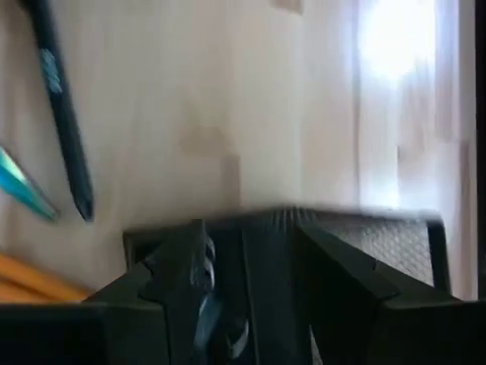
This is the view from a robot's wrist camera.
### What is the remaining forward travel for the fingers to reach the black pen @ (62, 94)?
Only counting the approach direction, the black pen @ (62, 94) is forward of the fingertip plane by 69 mm.

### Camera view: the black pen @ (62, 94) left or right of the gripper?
To bring the tool in line with the black pen @ (62, 94), nudge it left.

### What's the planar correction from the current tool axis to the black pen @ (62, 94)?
The alignment correction needed for the black pen @ (62, 94) in the end effector's frame is 90 mm to the left and 39 mm up.

